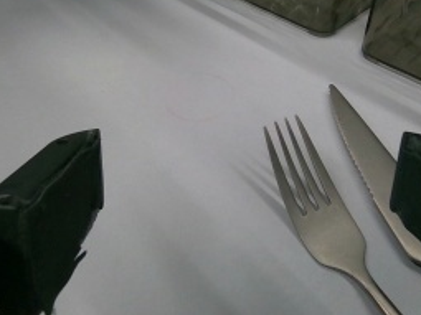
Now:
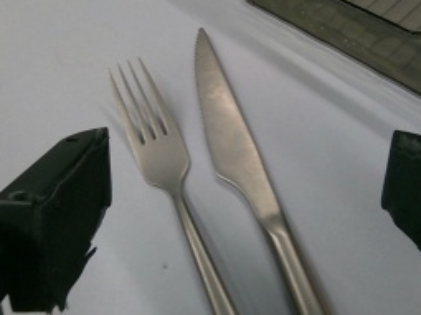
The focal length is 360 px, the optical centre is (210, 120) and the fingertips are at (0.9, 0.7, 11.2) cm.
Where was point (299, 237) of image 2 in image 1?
out of view
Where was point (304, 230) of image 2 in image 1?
out of view
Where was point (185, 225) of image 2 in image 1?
[388, 314]
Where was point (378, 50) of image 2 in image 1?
out of view
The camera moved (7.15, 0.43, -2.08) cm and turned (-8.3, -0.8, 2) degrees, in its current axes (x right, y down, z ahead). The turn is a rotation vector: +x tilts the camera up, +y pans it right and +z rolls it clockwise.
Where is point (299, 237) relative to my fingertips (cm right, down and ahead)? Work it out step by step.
Same point in image 1: out of view, so can't triangulate
Estimated depth ≈ 13.6 cm
Right of the camera = (x - centre x) * depth / focal length = (299 - 210) * 13.6 / 360 = 3.4 cm
Down from the camera = (y - centre y) * depth / focal length = (237 - 120) * 13.6 / 360 = 4.4 cm
From the fingertips = (right, down, depth) - fingertips = (3.4, 4.4, 13.6) - (0.9, 0.7, 11.2) = (2.5, 3.7, 2.4) cm
Between the fingers? no
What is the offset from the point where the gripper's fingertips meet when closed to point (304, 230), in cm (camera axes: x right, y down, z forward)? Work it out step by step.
Same point in image 1: out of view, so can't triangulate
Estimated depth ≈ 13.7 cm
Right of the camera = (x - centre x) * depth / focal length = (304 - 210) * 13.7 / 360 = 3.6 cm
Down from the camera = (y - centre y) * depth / focal length = (230 - 120) * 13.7 / 360 = 4.2 cm
From the fingertips = (right, down, depth) - fingertips = (3.6, 4.2, 13.7) - (0.9, 0.7, 11.2) = (2.7, 3.5, 2.5) cm
Between the fingers? no
